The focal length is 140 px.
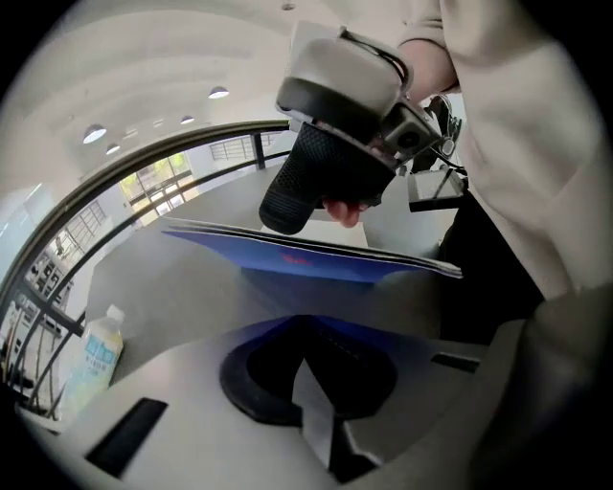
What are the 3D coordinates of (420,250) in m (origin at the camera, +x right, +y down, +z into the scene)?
(0.222, 0.011, 0.234)

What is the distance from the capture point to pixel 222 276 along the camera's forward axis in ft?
0.709

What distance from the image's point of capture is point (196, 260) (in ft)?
0.791

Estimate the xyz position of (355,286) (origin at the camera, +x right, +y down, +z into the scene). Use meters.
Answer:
(0.072, 0.060, 0.194)

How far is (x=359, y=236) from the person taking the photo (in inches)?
10.44

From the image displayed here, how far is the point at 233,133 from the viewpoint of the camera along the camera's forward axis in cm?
57.3

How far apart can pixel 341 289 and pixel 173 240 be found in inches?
15.72

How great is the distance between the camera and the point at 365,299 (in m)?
0.179

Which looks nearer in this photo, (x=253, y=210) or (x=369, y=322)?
(x=369, y=322)

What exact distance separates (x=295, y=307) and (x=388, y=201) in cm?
38.7

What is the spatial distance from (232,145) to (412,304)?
19.926 ft

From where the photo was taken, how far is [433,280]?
18.5cm

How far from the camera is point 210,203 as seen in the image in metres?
0.436

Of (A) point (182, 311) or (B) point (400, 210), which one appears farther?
(B) point (400, 210)

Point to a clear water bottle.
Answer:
[95,359]

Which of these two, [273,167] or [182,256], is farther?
[273,167]

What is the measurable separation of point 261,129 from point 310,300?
92.1cm

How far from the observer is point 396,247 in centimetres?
24.4
